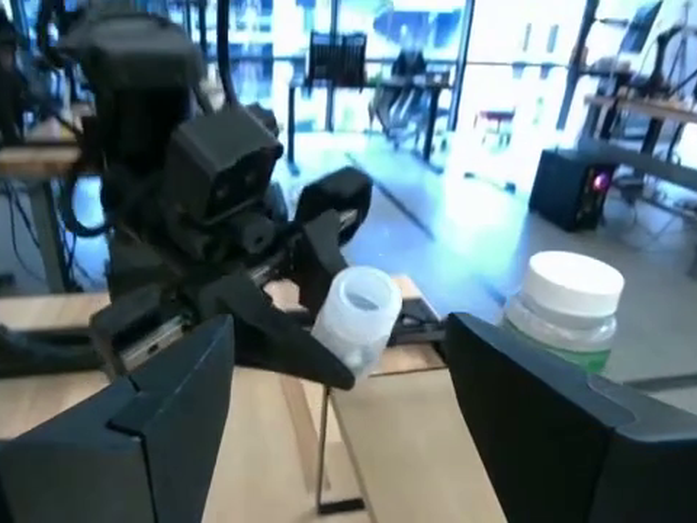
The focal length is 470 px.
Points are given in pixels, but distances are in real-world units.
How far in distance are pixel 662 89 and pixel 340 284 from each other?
3.942 metres

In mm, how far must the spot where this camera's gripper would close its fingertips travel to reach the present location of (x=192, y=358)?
42

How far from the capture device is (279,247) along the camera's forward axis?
0.263 metres

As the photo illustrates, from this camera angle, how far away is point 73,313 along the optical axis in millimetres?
656

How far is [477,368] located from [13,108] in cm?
184.6

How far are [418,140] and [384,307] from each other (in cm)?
513.1

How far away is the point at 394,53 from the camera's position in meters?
4.534

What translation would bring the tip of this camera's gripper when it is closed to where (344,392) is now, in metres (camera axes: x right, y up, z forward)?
(-0.004, -0.077, 0.230)

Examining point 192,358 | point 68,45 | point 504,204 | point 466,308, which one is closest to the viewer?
point 192,358

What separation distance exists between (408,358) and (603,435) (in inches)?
22.23

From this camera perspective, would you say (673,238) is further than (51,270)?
Yes

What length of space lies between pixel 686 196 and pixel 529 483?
394.3 centimetres

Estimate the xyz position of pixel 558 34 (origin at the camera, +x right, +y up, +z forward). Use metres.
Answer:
(1.988, 2.168, 4.605)

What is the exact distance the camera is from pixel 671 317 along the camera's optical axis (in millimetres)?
2397

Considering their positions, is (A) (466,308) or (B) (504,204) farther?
(B) (504,204)

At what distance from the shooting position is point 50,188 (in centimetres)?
143.9

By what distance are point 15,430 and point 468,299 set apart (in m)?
2.189

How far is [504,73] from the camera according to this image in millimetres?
4747

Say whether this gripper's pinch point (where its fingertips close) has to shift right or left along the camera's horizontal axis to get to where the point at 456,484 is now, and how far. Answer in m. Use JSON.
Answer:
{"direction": "right", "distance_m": 0.061}

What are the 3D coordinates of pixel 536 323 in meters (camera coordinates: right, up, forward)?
(0.106, -0.035, 0.276)

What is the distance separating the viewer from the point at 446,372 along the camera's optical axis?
368mm

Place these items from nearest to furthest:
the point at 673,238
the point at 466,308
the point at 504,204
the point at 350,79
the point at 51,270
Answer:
the point at 51,270, the point at 466,308, the point at 673,238, the point at 504,204, the point at 350,79

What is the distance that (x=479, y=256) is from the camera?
2908 mm

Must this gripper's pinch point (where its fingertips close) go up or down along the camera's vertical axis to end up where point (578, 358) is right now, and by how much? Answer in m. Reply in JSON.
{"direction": "down", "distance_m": 0.036}

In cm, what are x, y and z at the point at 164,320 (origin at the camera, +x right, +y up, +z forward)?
(-8.3, -2.6, 20.5)

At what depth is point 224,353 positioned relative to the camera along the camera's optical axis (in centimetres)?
8.9

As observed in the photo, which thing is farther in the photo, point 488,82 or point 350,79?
point 488,82
